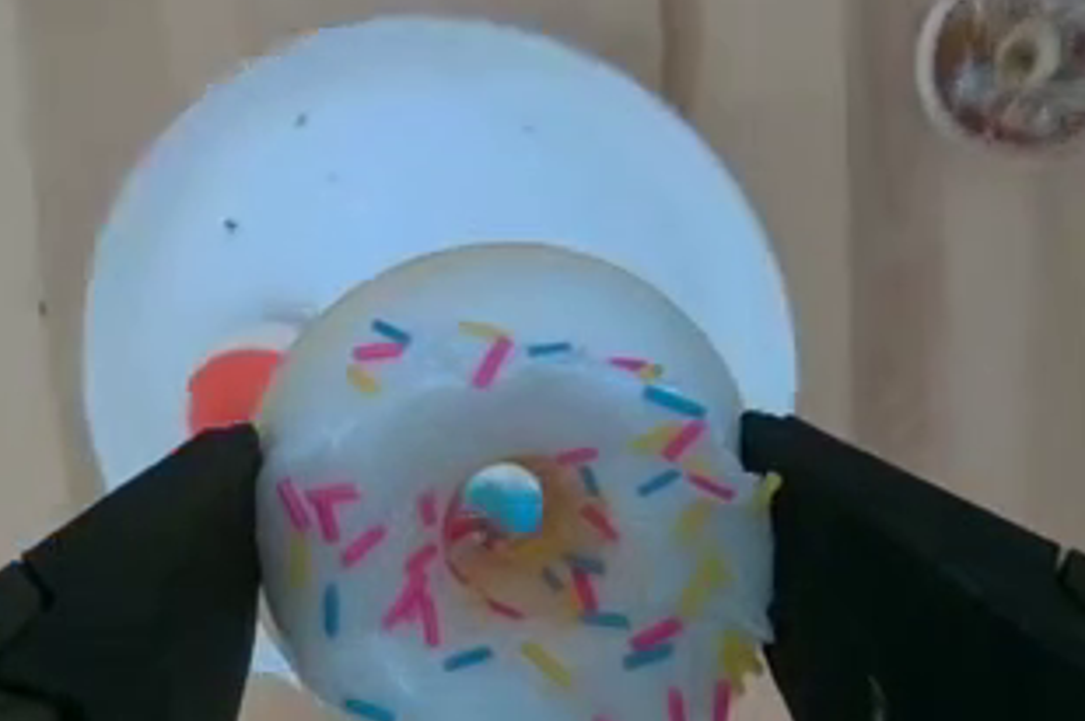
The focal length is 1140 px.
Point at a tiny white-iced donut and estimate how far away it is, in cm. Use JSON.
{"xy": [533, 635], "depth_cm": 9.6}
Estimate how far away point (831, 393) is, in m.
0.307
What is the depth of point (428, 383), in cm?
9.2
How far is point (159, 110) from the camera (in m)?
0.325
